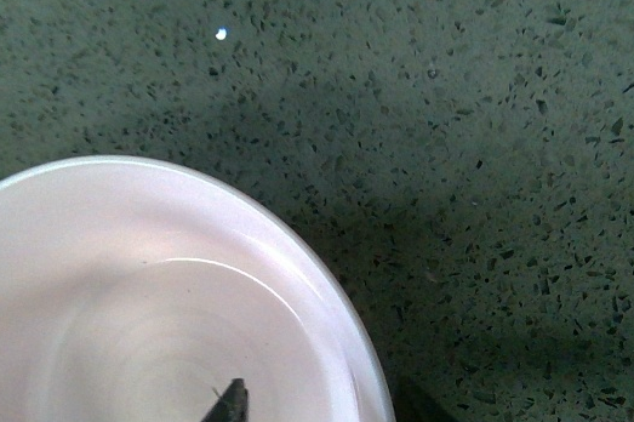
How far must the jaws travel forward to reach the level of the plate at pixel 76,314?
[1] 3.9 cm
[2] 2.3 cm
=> 1
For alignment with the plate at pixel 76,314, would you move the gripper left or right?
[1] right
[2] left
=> 2
